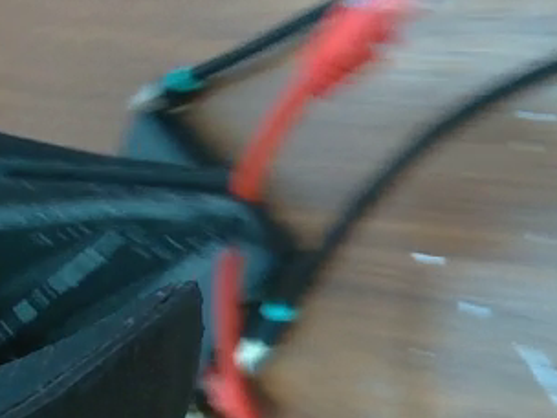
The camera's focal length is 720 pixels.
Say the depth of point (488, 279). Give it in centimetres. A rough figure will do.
25 centimetres.
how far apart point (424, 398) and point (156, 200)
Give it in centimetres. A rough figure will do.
14 centimetres.
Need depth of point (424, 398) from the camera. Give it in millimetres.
273 millimetres.
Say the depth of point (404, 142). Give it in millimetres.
273 millimetres.
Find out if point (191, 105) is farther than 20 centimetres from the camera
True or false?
True.
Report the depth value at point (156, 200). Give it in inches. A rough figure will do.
8 inches.
